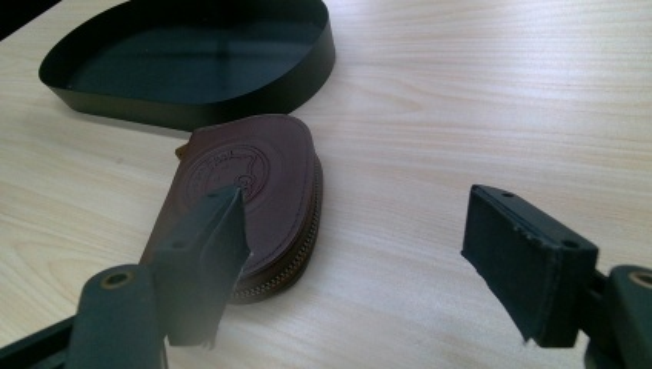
Question: I want to know how far pixel 477,102 is from the camera.
A. 209 millimetres B. 436 millimetres
Answer: A

Question: Which object has the greater depth, pixel 495,269 or pixel 28,180?
A. pixel 28,180 B. pixel 495,269
Answer: A

Question: What's the z-distance of pixel 86,212 from the camera?
A. 475 millimetres B. 224 millimetres C. 105 millimetres D. 50 millimetres
Answer: B

Question: Along the viewing direction, how far away is pixel 269,265?
A. 142 millimetres B. 101 millimetres C. 72 millimetres D. 199 millimetres
Answer: A

Question: How much is the distance from pixel 498,51 to pixel 269,265?
A. 99 millimetres B. 214 millimetres
Answer: B

Question: What's the camera's distance to pixel 397,34?
A. 480 millimetres B. 153 millimetres C. 271 millimetres D. 86 millimetres
Answer: C

